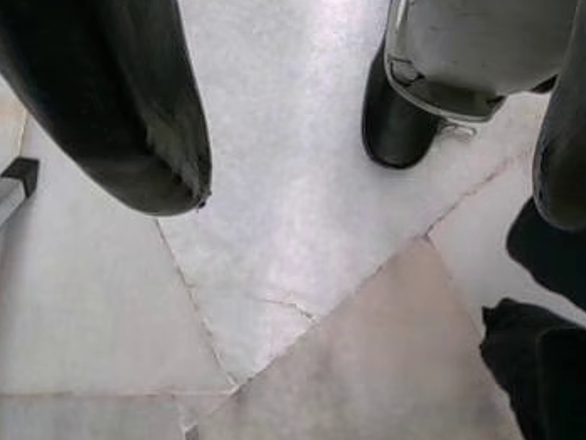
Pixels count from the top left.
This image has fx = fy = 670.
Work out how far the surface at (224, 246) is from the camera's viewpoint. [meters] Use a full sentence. Relative to the camera, the surface at (224, 246) sits at a depth of 0.635 m.
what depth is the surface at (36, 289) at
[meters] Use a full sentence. The surface at (36, 289) appears at a camera distance of 0.648 m.
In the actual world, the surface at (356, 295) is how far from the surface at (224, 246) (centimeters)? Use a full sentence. distance from the surface at (356, 295) to the surface at (224, 246) is roughly 13.1 cm
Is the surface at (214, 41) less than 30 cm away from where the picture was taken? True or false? False.
